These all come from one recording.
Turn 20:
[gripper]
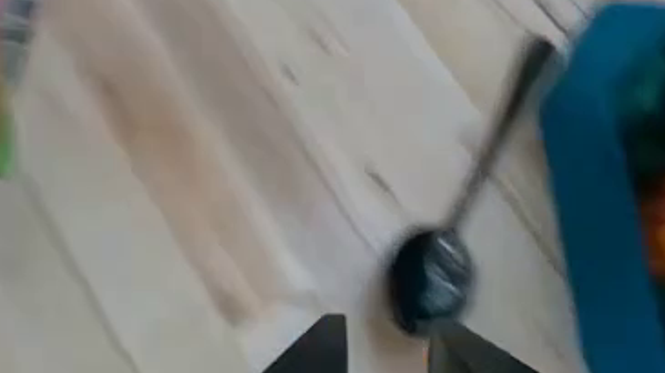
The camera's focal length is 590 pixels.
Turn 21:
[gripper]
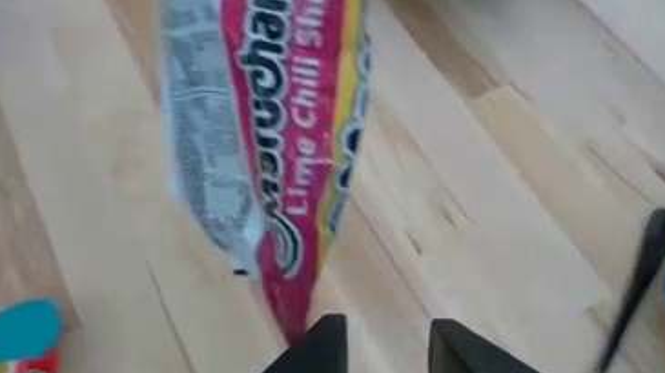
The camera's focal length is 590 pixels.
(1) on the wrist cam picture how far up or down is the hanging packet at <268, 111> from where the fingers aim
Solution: Up 0.037 meters.
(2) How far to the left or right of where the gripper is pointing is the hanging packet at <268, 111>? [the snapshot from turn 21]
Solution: Left 0.025 meters.
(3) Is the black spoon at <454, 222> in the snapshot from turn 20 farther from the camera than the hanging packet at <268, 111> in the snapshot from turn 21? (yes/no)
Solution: Yes.
